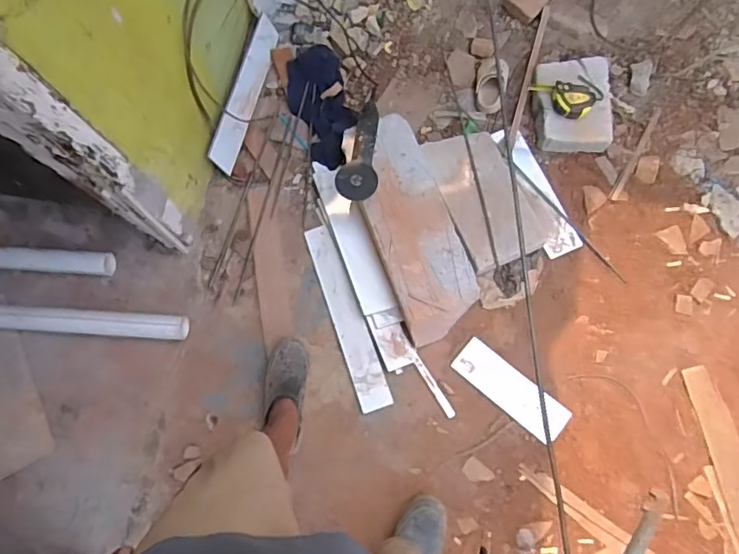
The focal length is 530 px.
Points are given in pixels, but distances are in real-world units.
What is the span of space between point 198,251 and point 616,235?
1107 millimetres

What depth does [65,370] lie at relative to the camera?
1333mm

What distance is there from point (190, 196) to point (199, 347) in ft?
1.268

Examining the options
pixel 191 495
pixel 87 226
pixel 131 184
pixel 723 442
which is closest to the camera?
pixel 191 495

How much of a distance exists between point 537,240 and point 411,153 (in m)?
0.400

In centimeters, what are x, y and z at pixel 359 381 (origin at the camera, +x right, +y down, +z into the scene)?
(-2.3, 25.6, 131.8)

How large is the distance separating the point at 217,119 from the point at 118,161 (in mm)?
423

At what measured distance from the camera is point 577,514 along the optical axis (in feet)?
4.049

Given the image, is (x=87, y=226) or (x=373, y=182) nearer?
(x=373, y=182)

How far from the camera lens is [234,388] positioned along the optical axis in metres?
1.334

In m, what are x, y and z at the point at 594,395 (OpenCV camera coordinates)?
(0.539, 0.282, 1.280)

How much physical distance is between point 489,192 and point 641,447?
27.44 inches

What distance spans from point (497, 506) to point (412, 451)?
224 mm

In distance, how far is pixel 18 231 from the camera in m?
1.446

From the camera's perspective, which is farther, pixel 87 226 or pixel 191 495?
pixel 87 226

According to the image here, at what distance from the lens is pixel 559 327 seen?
1328mm

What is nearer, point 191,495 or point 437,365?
point 191,495

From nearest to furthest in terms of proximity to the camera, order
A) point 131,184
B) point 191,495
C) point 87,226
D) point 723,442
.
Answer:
point 191,495
point 131,184
point 723,442
point 87,226

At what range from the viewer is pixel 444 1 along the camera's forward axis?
1.560 m

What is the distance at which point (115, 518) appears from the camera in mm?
1235

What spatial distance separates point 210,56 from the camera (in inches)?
51.93

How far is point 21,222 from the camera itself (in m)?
1.448

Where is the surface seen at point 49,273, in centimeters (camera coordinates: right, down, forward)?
(-83.5, -0.9, 139.1)
